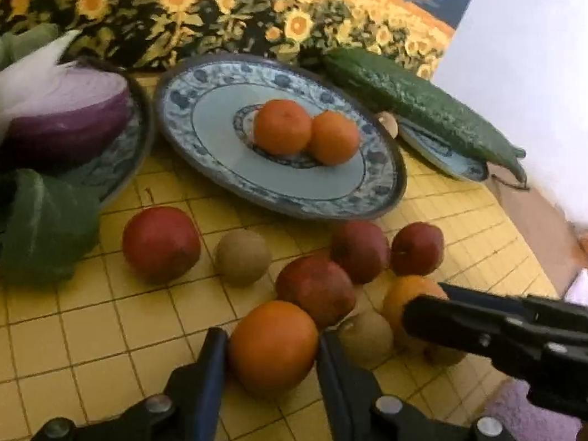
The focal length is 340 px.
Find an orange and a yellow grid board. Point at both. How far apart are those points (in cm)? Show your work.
Orange: at (272, 348), depth: about 10.7 cm
Yellow grid board: at (12, 358), depth: about 9.7 cm
Gap across the image: about 9.8 cm
Depth gap = 10.7 - 9.7 = 1.0 cm
Total distance = sqrt(gap across the image^2 + depth gap^2) = sqrt(9.8^2 + 1.0^2) = 9.9 cm
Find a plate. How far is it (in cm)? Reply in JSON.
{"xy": [207, 102], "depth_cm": 21.2}
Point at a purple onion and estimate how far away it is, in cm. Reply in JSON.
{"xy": [55, 132], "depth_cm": 10.2}
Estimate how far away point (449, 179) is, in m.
0.288
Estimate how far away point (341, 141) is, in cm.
19.6
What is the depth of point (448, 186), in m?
0.278
